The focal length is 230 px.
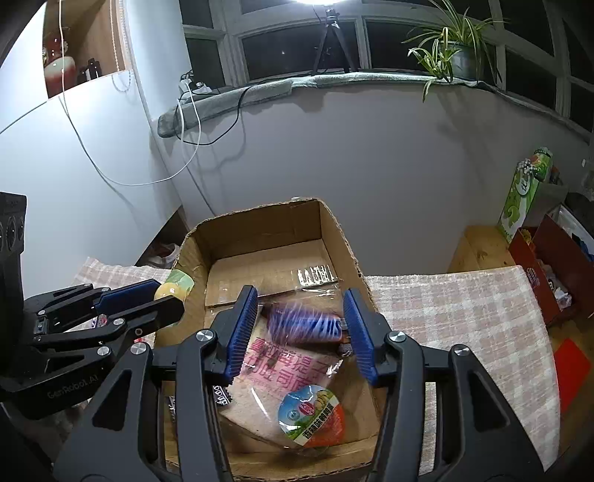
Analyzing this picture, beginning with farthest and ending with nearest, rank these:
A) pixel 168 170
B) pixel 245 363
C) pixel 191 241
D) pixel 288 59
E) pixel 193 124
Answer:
1. pixel 288 59
2. pixel 168 170
3. pixel 193 124
4. pixel 191 241
5. pixel 245 363

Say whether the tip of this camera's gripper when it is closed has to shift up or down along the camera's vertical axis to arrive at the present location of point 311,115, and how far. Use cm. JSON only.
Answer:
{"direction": "up", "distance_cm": 30.9}

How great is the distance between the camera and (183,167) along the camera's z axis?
617 mm

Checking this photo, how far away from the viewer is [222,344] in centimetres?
7.4

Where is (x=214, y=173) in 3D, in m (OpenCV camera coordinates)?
(-0.244, -0.178, 0.618)

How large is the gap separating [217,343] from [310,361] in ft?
0.29

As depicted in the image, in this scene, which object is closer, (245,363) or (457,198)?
(245,363)

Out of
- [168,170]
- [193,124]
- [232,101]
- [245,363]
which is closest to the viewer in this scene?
[245,363]

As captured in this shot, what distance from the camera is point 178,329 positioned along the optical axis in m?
0.17

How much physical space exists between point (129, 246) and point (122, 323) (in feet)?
1.79

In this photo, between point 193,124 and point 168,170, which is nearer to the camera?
point 193,124

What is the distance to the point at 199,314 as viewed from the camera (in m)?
0.21

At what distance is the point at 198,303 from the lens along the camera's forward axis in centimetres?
22.3

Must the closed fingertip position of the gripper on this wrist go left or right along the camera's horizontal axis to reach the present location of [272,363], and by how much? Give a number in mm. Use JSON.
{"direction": "left", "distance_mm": 20}

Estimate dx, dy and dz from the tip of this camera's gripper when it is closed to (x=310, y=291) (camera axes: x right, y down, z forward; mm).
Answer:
(12, 23, 103)

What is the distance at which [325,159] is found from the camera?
541mm

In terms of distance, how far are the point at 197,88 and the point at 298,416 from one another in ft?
2.79

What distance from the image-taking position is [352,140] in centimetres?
49.7

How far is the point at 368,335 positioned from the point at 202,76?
1210 mm

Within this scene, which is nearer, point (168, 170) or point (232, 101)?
point (232, 101)

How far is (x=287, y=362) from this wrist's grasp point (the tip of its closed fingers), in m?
0.06

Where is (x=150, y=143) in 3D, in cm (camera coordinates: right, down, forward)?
(-44.4, -27.5, 54.3)

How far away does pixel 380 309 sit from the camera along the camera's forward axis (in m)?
0.20

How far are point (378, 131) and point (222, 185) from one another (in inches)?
17.82

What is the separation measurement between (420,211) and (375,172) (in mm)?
183

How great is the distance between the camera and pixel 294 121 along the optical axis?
1.610 feet

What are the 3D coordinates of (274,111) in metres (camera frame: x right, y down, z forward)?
(-0.055, -0.289, 0.482)
